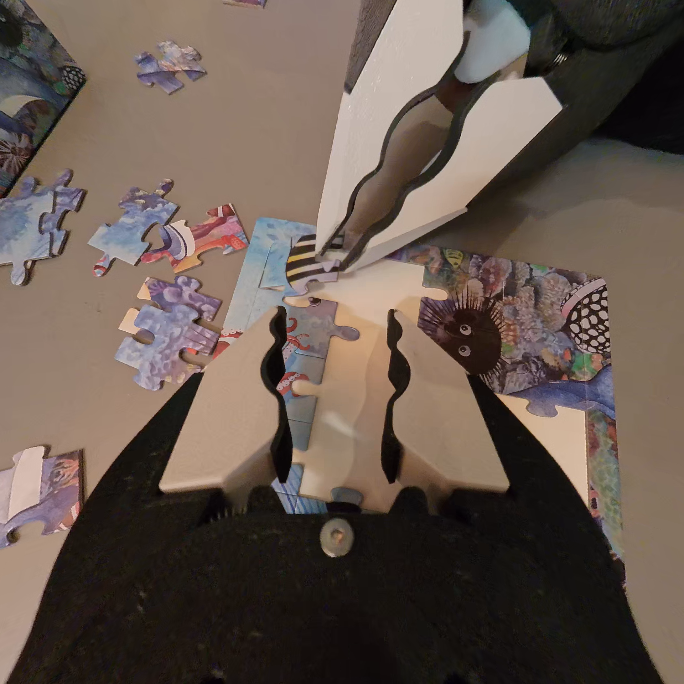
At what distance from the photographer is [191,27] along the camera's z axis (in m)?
0.226

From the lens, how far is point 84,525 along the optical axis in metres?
0.055

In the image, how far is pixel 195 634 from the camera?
0.131 feet

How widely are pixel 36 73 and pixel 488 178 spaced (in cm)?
28.3

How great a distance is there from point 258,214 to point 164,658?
192 mm

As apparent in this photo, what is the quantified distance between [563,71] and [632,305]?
14.2 centimetres

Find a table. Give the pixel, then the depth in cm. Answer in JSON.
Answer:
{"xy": [259, 111], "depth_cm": 20.5}

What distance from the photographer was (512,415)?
7.9 centimetres

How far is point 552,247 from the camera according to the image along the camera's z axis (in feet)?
0.589

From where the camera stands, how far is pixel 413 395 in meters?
0.085

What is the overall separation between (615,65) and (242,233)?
17.4cm

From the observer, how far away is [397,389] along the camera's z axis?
110 mm

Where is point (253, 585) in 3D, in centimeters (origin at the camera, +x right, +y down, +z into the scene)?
(-1.4, 3.8, 4.5)

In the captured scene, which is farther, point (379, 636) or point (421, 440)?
point (421, 440)

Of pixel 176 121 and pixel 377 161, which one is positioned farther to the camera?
pixel 176 121

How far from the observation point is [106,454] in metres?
0.143

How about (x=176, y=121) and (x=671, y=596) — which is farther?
(x=176, y=121)

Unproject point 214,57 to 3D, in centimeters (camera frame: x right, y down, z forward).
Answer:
(-9.7, -21.6, 21.8)
